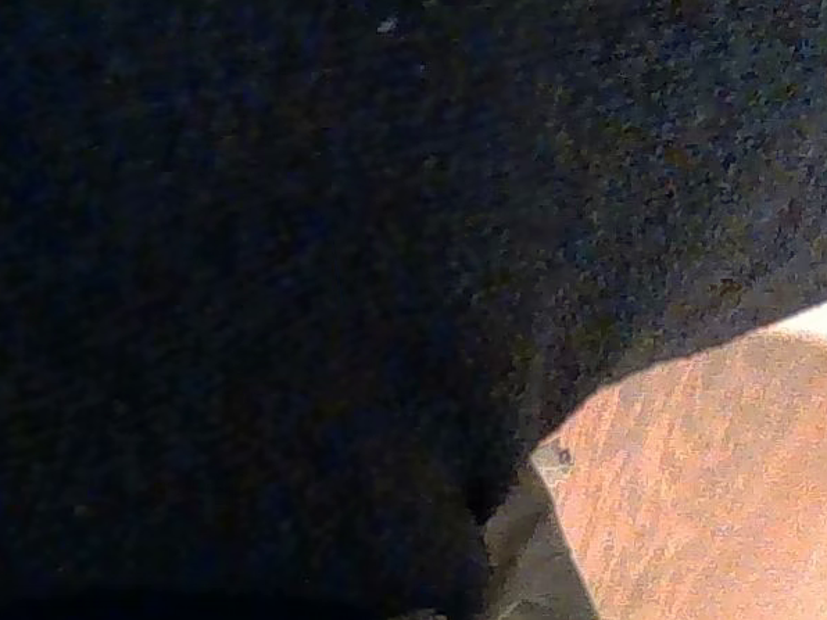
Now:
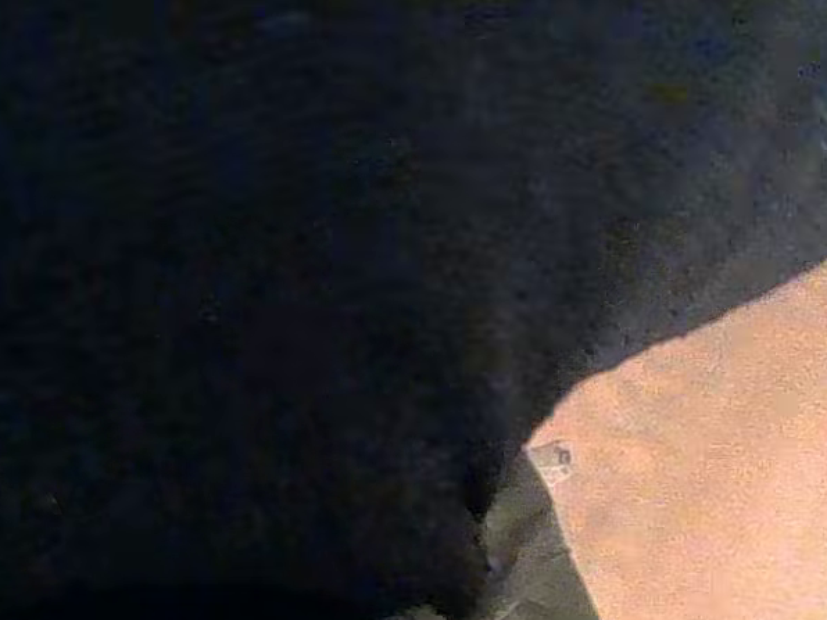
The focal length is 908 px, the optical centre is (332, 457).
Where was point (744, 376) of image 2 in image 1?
[791, 445]
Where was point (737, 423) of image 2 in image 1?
[781, 492]
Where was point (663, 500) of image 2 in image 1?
[704, 568]
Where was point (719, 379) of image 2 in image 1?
[766, 448]
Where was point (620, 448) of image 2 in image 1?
[664, 517]
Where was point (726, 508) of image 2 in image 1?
[765, 576]
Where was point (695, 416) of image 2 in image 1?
[740, 485]
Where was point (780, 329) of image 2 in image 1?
out of view
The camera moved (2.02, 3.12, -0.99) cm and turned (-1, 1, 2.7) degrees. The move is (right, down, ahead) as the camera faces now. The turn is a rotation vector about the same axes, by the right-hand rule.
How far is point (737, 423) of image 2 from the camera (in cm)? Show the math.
Match in image 1: (781, 492)
Lens distortion: small
Without the rotation = (781, 492) rotated by (1, -1, -2.7) degrees = (762, 455)
Shift in y = 455 - 423 = 32 px
Pixels from centre = 455 - 457 = -2 px
Depth = (focal length · move down - pixels from centre · move ahead) / shift = (908 · 3.12 - (-2) · (-0.99)) / 32 = (2832.96 - 1.98) / 32 = 2830.98 / 32 = 88.5 cm
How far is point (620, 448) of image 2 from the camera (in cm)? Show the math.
Match in image 1: (664, 517)
Lens distortion: small
Without the rotation = (664, 517) rotated by (1, -1, -2.7) degrees = (648, 486)
Shift in y = 486 - 448 = 38 px
Pixels from centre = 486 - 457 = 29 px
Depth = (focal length · move down - pixels from centre · move ahead) / shift = (908 · 3.12 - 29 · (-0.99)) / 38 = (2832.96 - (-28.71)) / 38 = 2861.67 / 38 = 75.3 cm
